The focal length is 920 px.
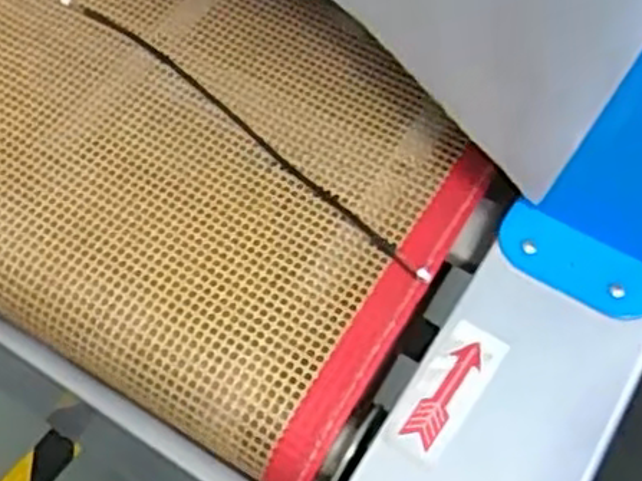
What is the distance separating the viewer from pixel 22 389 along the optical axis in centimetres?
98.4

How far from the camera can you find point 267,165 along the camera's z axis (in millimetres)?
496

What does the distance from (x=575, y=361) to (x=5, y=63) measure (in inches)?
13.93

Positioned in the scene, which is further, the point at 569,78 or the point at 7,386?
the point at 7,386

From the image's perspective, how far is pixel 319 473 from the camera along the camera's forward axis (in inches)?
16.59

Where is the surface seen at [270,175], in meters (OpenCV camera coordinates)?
(-0.027, -0.035, 0.494)

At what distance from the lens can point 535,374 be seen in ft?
1.43

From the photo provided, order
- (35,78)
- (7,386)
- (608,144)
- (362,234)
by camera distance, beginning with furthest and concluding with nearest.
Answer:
(7,386) → (35,78) → (362,234) → (608,144)

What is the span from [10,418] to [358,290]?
0.65 metres

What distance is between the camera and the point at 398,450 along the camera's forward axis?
0.41 metres

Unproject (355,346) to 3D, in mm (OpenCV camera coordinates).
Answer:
(16, 50, 440)

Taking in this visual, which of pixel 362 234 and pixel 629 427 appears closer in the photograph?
pixel 362 234

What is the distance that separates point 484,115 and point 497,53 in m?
0.03

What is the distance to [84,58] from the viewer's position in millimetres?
526

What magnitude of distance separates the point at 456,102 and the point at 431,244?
0.241 feet

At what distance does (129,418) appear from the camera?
471 mm

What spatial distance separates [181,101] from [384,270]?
0.15 metres

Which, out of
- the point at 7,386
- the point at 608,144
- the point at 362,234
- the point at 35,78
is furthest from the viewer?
the point at 7,386

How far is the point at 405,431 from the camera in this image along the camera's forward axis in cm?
41.0

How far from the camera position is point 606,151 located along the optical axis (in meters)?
0.42

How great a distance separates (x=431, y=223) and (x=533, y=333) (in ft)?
0.25

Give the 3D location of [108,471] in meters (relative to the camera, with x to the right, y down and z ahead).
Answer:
(-0.224, 0.244, 0.953)

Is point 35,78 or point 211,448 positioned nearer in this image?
point 211,448
